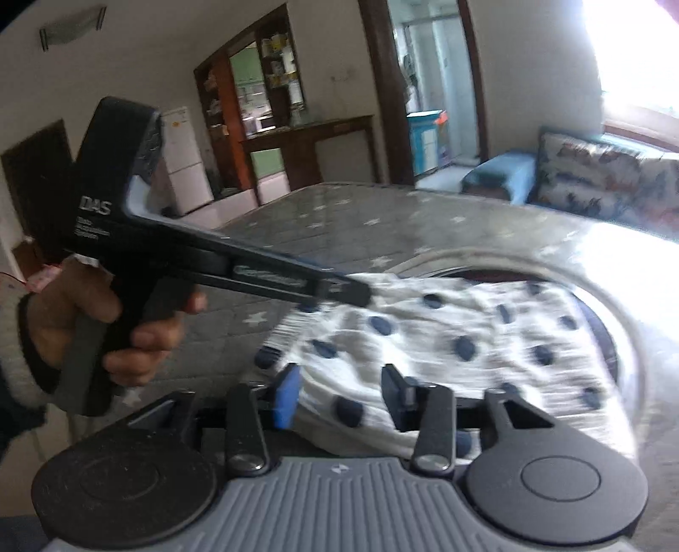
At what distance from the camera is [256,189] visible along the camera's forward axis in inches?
96.72

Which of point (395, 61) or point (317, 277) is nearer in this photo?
point (317, 277)

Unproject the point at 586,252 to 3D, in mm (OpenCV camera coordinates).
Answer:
(325, -56, 321)

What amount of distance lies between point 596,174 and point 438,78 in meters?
2.978

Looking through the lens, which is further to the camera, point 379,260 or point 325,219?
point 325,219

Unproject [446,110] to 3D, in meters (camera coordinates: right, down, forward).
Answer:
(1.355, -2.336, 3.363)

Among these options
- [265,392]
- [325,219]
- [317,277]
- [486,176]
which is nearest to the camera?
[265,392]

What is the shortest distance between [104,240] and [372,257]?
1.031 ft

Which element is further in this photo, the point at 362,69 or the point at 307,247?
the point at 362,69

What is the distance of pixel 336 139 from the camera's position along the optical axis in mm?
2468

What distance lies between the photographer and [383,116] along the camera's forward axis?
6.953ft

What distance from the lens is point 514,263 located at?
13.03 inches

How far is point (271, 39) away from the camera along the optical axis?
2.306 meters

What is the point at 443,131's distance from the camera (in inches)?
124.22

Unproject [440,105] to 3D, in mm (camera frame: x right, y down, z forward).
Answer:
(1290, -2406, 3369)

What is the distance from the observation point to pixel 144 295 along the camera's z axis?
143 millimetres

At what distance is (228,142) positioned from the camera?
374.5 cm

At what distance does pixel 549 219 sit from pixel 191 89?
4.543 m

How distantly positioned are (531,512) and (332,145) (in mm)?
2834

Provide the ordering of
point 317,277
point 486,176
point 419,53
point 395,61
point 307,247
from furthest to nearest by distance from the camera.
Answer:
point 419,53, point 395,61, point 486,176, point 307,247, point 317,277

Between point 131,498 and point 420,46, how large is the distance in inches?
174.50

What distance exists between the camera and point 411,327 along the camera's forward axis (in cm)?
23.2

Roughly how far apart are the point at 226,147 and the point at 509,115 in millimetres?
3569
